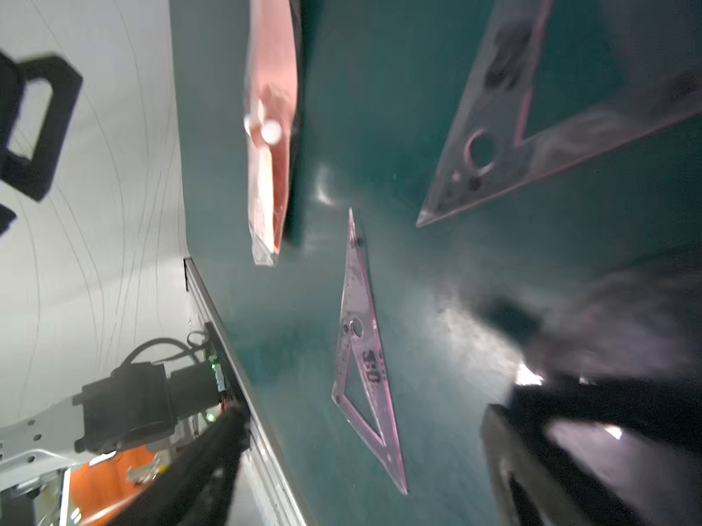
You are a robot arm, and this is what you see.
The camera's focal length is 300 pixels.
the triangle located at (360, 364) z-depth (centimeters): 16.4
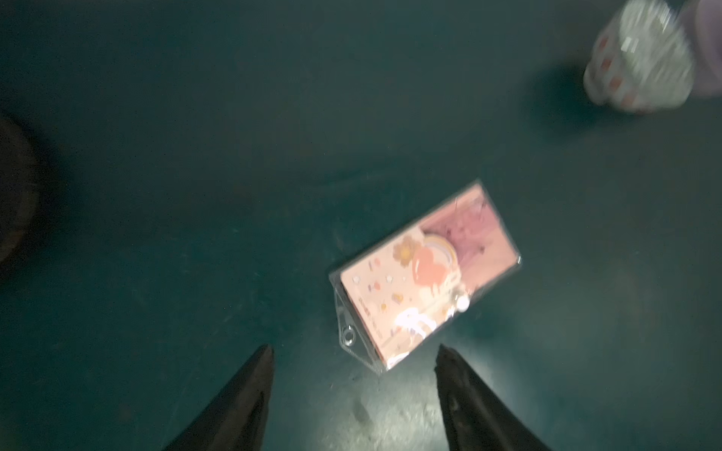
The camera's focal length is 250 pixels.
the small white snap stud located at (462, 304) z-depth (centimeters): 23.2
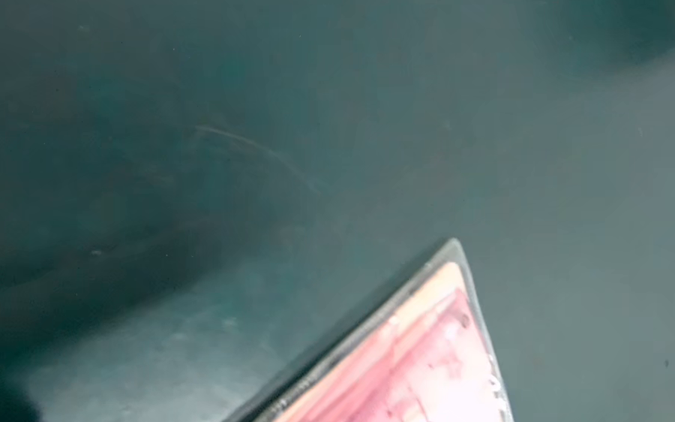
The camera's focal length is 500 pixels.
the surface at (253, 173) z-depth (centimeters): 11.4
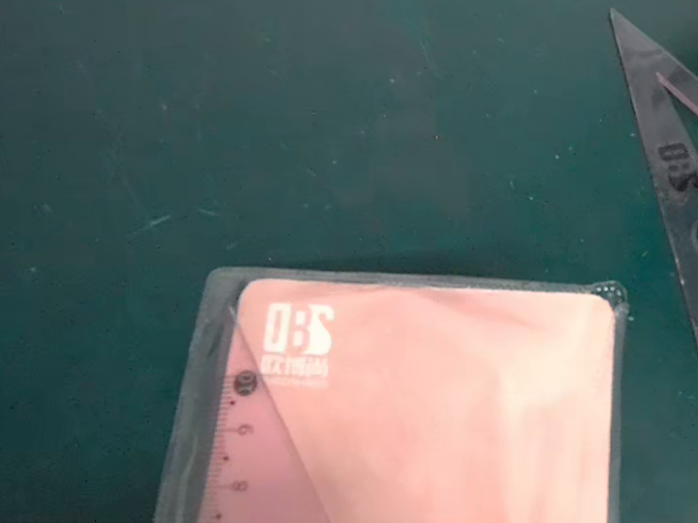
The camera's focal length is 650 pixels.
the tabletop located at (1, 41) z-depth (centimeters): 16.2
